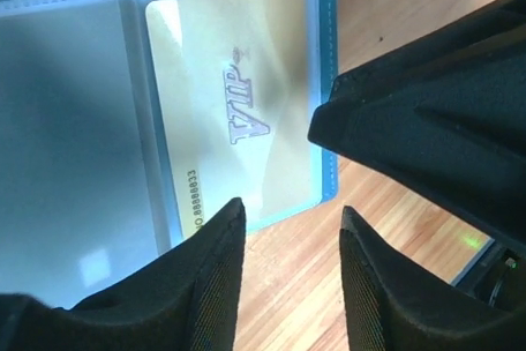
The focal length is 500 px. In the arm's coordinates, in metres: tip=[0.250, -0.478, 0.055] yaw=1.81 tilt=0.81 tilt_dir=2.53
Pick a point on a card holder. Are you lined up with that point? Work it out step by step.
Card holder: at (39, 131)
Where the gripper would land if it went straight down: (231, 171)
Gap right in the picture: about -0.059 m
Gap up in the picture: about 0.029 m
Picture right, in the arm's axes = (cos(yaw), sin(yaw)) = (cos(1.81), sin(1.81)) = (-0.237, 0.972)
Picture up, in the arm's axes = (-sin(yaw), cos(yaw)) = (-0.972, -0.237)
Move = gap right * picture right + gap up * picture up = -0.059 * (-0.237, 0.972) + 0.029 * (-0.972, -0.237) = (-0.014, -0.064) m
Goal = tip + move = (0.250, -0.478) + (-0.014, -0.064) = (0.236, -0.542) m
Length of the move = sqrt((-0.014)^2 + (-0.064)^2) = 0.066 m
Lined up (within 0.02 m)? 0.066 >= 0.02, so no
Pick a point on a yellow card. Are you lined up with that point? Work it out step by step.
Yellow card: at (226, 35)
Where the gripper would land if it went straight down: (231, 171)
Gap right in the picture: about -0.002 m
Gap up in the picture: about 0.047 m
Picture right, in the arm's axes = (cos(yaw), sin(yaw)) = (cos(1.81), sin(1.81)) = (-0.237, 0.972)
Picture up, in the arm's axes = (-sin(yaw), cos(yaw)) = (-0.972, -0.237)
Move = gap right * picture right + gap up * picture up = -0.002 * (-0.237, 0.972) + 0.047 * (-0.972, -0.237) = (-0.045, -0.013) m
Goal = tip + move = (0.250, -0.478) + (-0.045, -0.013) = (0.205, -0.491) m
Length of the move = sqrt((-0.045)^2 + (-0.013)^2) = 0.047 m
Lined up (within 0.02 m)? 0.047 >= 0.02, so no
